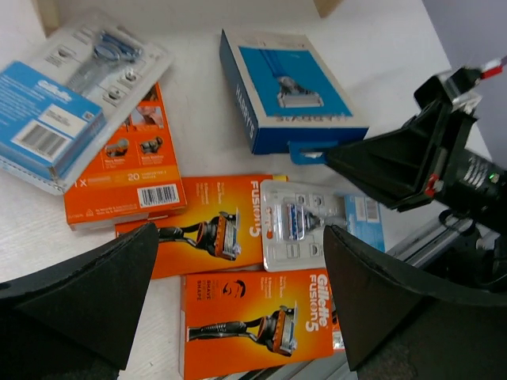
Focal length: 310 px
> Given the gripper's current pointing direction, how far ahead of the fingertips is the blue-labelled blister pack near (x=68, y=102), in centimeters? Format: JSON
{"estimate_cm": 14.0}
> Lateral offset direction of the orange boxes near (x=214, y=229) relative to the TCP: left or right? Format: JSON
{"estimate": "left"}
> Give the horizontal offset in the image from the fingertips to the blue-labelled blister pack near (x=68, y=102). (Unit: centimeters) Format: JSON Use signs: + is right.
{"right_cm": -15.1}
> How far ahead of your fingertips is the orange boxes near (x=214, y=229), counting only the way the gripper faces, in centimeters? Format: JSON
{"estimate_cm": 9.8}
